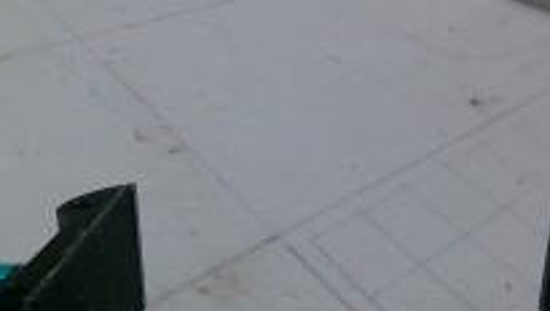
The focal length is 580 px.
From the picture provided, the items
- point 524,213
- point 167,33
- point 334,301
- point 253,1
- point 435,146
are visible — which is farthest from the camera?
point 253,1

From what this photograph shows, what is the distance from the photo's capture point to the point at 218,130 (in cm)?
19.5

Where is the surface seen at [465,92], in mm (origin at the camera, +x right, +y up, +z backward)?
(74, 24, -226)

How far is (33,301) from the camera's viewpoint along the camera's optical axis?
0.215 ft

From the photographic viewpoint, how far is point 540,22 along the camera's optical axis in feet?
0.922

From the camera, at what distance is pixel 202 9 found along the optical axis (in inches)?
10.28

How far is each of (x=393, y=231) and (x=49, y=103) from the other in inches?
4.76

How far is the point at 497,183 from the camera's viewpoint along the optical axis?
185 millimetres

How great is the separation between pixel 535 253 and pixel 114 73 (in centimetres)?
15.4

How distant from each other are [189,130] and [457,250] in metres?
0.093

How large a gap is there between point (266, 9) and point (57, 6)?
0.293 ft

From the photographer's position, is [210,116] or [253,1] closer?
[210,116]

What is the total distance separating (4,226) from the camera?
0.154m

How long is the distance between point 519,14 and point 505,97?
0.264ft

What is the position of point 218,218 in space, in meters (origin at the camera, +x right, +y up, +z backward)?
(-0.016, -0.018, -0.163)

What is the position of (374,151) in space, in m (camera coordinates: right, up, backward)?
(0.033, 0.001, -0.193)

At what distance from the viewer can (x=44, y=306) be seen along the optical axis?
0.068 metres

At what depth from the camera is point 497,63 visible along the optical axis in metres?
0.247

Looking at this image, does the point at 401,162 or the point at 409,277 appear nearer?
the point at 409,277

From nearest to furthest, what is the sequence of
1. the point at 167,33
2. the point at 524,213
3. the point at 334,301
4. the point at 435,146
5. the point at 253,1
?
1. the point at 334,301
2. the point at 524,213
3. the point at 435,146
4. the point at 167,33
5. the point at 253,1

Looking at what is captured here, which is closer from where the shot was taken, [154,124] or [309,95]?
[154,124]

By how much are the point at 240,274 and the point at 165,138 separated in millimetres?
61

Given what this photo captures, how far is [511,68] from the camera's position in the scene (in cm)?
24.4
